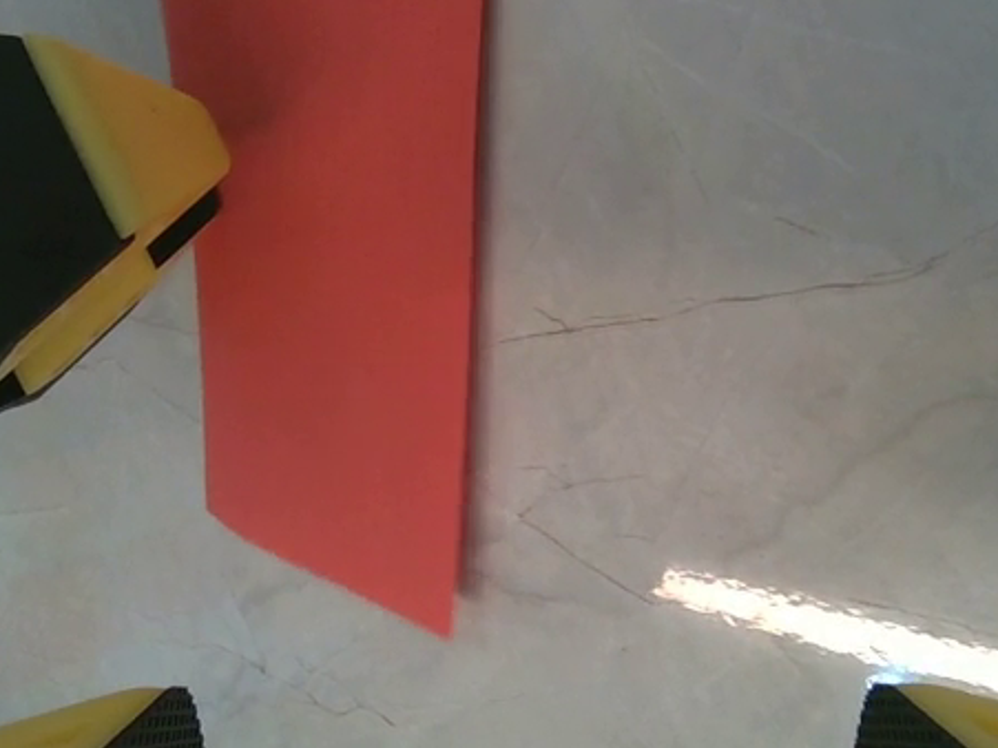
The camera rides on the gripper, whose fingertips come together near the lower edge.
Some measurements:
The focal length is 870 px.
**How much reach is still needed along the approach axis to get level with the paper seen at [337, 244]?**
approx. 11.3cm

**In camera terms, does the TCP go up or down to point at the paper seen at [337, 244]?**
up

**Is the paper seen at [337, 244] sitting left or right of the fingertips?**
left

